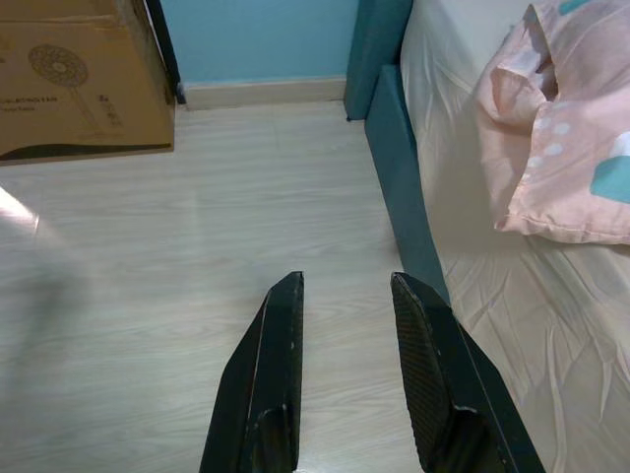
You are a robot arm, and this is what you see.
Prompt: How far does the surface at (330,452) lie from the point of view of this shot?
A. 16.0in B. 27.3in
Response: B

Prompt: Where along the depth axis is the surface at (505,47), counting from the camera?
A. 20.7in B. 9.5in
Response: A

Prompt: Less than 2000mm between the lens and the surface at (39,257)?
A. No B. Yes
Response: B

